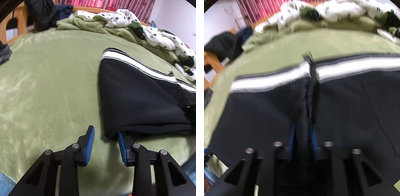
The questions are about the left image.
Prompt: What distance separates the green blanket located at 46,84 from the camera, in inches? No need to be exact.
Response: Approx. 7 in

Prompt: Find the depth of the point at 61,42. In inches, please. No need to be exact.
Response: Approx. 14 in

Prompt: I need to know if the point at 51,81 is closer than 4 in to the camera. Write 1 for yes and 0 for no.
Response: 0

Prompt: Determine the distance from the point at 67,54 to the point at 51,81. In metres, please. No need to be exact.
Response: Approx. 0.14 m

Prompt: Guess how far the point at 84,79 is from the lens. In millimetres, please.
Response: Approx. 203 mm

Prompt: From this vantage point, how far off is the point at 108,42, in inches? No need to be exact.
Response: Approx. 18 in

